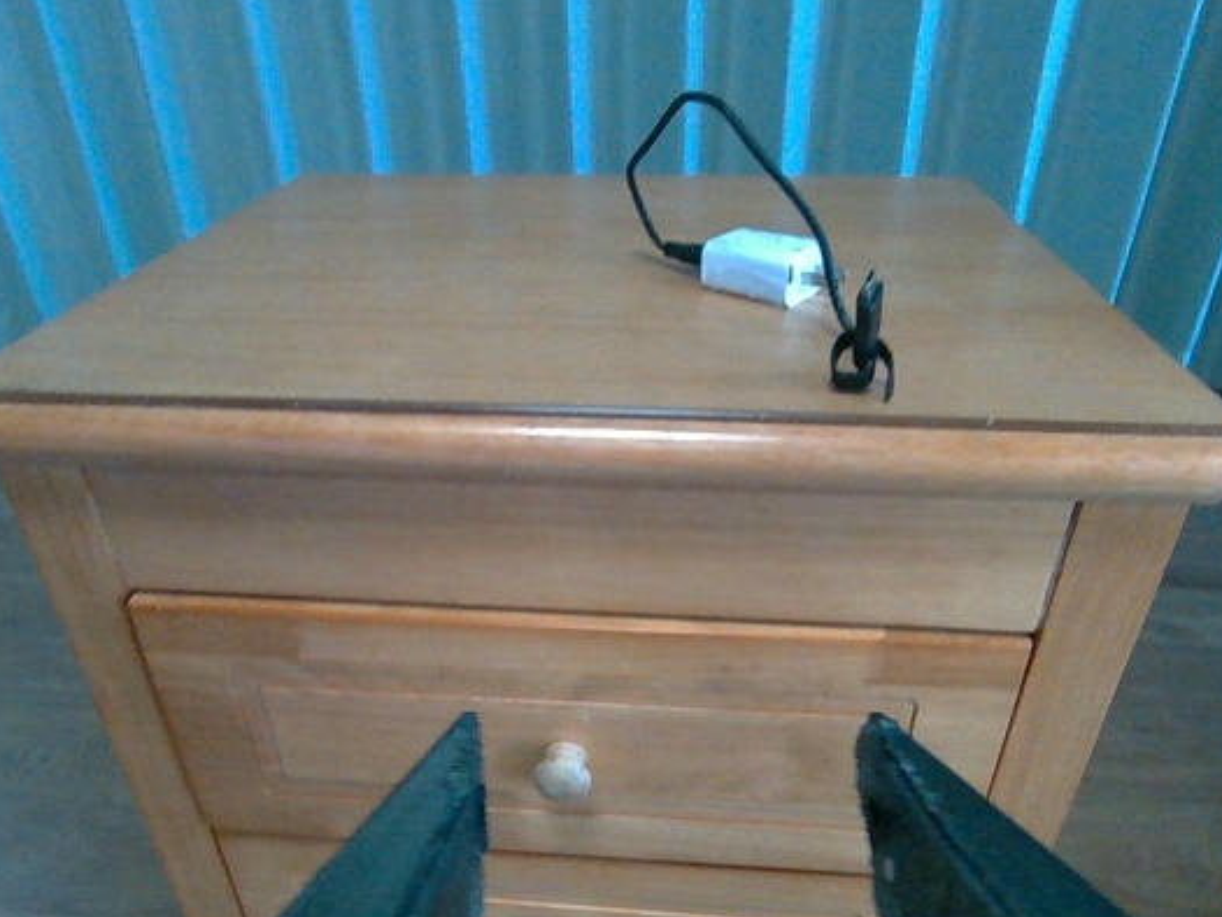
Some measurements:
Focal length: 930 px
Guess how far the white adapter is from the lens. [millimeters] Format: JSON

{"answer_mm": 413}

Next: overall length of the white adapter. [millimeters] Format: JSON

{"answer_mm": 58}

